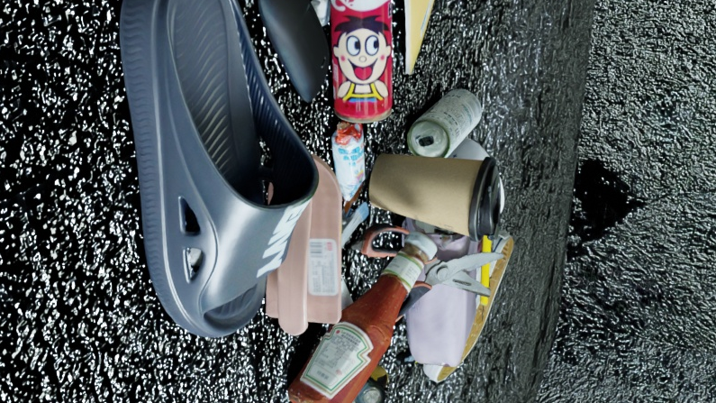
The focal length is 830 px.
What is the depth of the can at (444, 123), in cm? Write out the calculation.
Opposite edges: (475, 94), (415, 155)
Physical size parallel to the image plane ≈ 10.7 cm
Apparent size = sqrt((475 - 415)^2 + (155 - 94)^2) = 86 px
Distance from the camera = focal length * physical size / apparent size = 830 * 10.7 / 86 = 103.3 cm
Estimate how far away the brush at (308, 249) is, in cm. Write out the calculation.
Opposite edges: (314, 156), (314, 322)
Physical size parallel to the image plane ≈ 13.4 cm
Apparent size = 322 - 156 = 166 px
Distance from the camera = focal length * physical size / apparent size = 830 * 13.4 / 166 = 67.0 cm
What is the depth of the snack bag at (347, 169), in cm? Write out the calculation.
Opposite edges: (343, 121), (347, 208)
Physical size parallel to the image plane ≈ 8.3 cm
Apparent size = sqrt((347 - 343)^2 + (208 - 121)^2) = 87 px
Distance from the camera = focal length * physical size / apparent size = 830 * 8.3 / 87 = 79.2 cm
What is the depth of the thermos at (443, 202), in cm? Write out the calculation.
Opposite edges: (368, 193), (501, 198)
Physical size parallel to the image plane ≈ 14.5 cm
Apparent size = sqrt((501 - 368)^2 + (198 - 193)^2) = 133 px
Distance from the camera = focal length * physical size / apparent size = 830 * 14.5 / 133 = 90.5 cm
